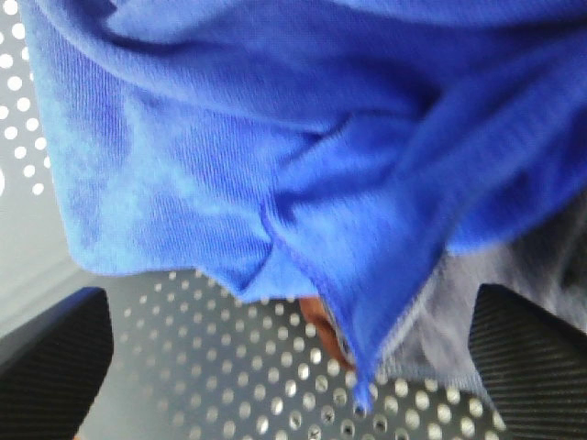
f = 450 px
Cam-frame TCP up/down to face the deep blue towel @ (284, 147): Up
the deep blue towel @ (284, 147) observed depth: 6.8 inches
